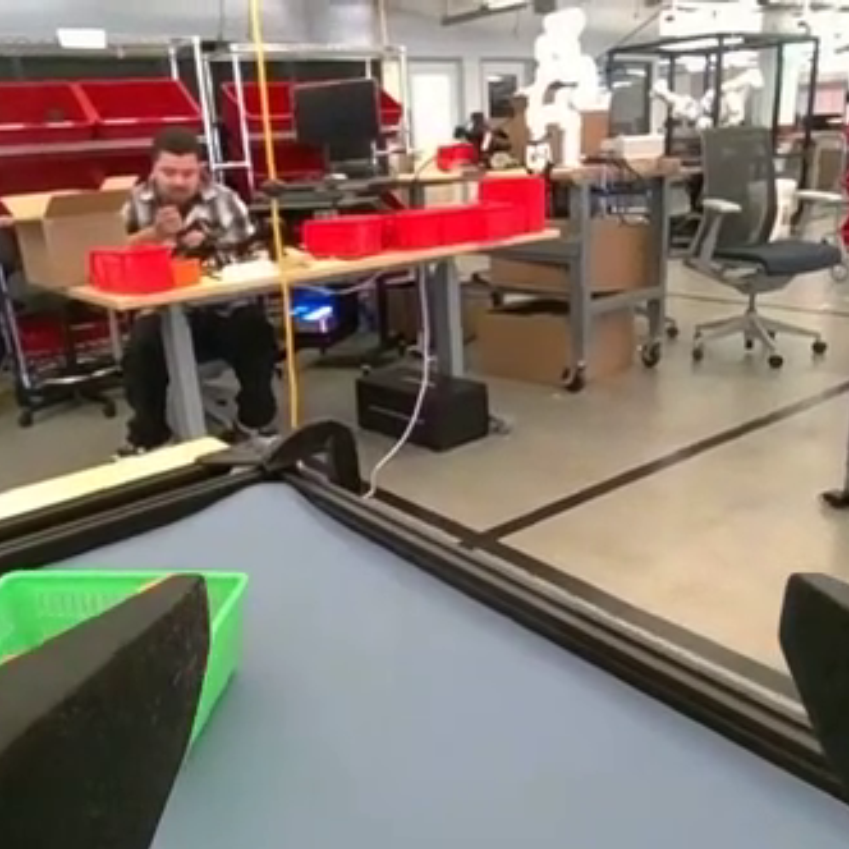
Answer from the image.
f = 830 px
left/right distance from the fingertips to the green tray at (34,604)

0.236 m left.

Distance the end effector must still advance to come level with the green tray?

0.325 m.

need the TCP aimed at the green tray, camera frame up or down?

Down.

